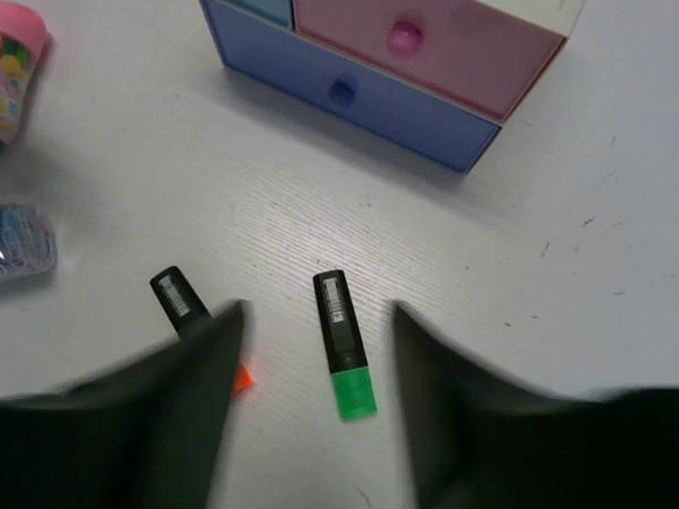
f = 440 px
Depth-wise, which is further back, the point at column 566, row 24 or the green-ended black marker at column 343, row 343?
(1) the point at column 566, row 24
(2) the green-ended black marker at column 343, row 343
(2) the green-ended black marker at column 343, row 343
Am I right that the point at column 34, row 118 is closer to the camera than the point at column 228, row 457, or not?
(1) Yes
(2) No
(2) No
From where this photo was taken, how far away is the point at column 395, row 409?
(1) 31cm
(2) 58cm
(1) 31cm
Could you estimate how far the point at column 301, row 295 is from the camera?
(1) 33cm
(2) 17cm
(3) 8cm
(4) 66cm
(1) 33cm
